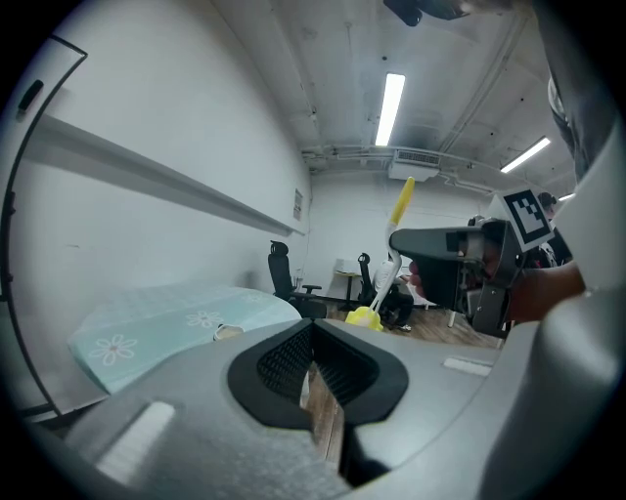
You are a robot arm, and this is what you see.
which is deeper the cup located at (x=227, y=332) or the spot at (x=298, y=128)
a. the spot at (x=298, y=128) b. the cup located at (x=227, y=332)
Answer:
a
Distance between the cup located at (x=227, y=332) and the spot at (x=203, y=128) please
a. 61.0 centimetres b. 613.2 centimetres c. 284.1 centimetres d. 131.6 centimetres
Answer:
d
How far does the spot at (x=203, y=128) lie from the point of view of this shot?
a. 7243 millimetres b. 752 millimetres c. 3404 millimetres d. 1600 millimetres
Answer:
b
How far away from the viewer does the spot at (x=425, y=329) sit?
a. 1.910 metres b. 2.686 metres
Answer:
a
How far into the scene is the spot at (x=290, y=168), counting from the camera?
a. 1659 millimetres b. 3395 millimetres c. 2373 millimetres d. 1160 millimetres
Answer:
c
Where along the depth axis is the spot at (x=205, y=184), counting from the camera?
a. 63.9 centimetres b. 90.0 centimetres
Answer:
b
